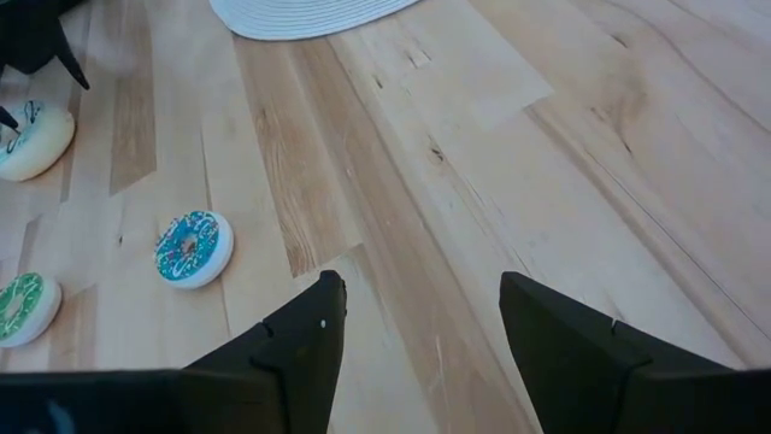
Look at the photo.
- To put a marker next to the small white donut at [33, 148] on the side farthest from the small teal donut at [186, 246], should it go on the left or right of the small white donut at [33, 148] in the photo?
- left
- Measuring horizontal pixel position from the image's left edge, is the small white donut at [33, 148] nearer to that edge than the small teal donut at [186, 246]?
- yes
